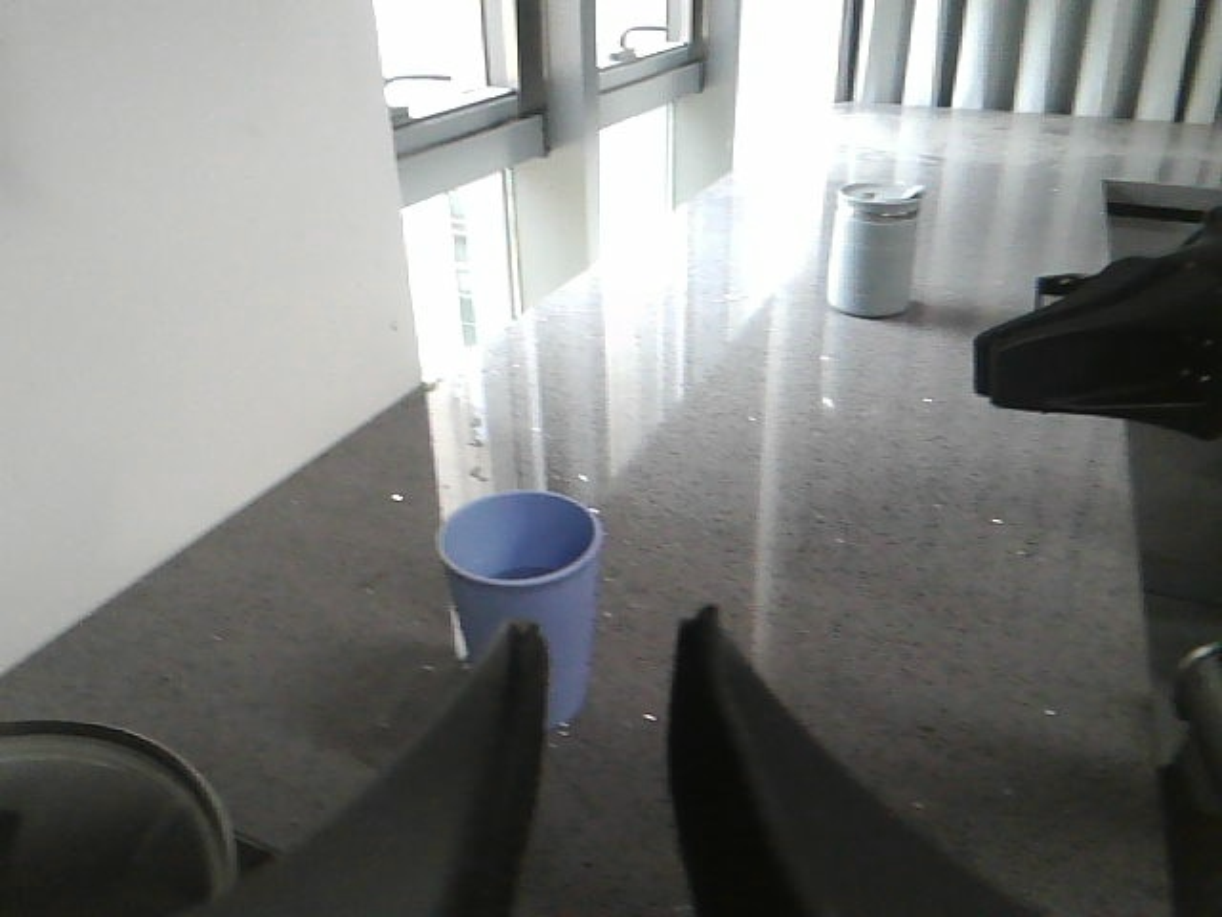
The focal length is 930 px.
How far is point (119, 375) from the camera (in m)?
0.56
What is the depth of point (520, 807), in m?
0.09
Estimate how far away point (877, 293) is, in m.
0.97
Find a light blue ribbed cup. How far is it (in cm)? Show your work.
Pixel: (520, 553)
Endpoints: (453, 599), (595, 612)
Span in pixels = √((595 - 453)² + (612 - 599)²) = 143 px
Actual span ≈ 7.0 cm
Distance from the camera = focal length · actual span / span in pixels = 930 · 7.0 / 143 = 45.5 cm
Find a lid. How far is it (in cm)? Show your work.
Pixel: (875, 199)
Endpoints: (841, 199), (921, 199)
Span in pixels = 921 - 841 = 80 px
Actual span ≈ 7.9 cm
Distance from the camera = focal length · actual span / span in pixels = 930 · 7.9 / 80 = 91.8 cm
